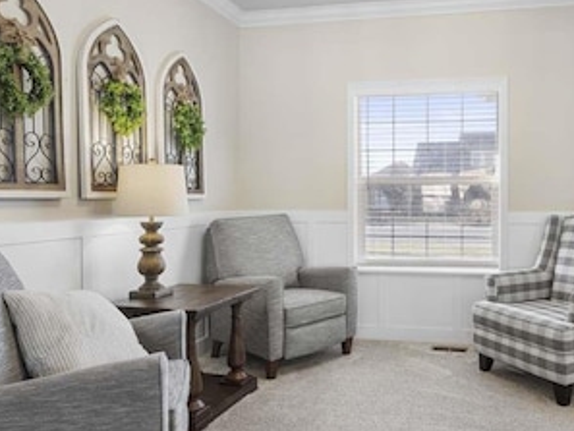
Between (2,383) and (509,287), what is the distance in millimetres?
2782

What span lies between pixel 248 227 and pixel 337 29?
1720 mm

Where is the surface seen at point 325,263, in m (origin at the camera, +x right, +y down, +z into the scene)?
(0.33, 0.39, 4.63)

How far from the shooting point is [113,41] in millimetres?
3309

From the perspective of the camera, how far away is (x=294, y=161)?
4.73 metres

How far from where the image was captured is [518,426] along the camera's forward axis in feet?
8.68

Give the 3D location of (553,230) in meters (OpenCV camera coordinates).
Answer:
(1.88, 0.11, 3.80)

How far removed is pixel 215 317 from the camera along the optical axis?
156 inches

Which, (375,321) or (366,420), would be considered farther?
(375,321)

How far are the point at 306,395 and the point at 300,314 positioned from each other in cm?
56

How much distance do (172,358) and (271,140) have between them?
265 centimetres

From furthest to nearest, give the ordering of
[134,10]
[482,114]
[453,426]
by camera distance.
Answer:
[482,114] → [134,10] → [453,426]

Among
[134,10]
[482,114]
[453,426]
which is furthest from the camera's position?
[482,114]

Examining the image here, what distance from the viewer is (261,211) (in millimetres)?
4827

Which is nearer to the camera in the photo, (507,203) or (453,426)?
(453,426)

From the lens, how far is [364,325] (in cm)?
443

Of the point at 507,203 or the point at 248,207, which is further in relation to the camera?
the point at 248,207

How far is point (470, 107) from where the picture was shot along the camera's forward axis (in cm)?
423

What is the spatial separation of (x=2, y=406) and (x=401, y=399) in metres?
2.02

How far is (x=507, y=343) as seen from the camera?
3.19 meters

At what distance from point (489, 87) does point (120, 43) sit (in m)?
2.53

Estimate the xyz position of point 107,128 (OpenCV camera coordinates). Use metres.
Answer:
(-0.91, -0.46, 3.27)

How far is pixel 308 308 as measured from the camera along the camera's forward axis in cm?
371
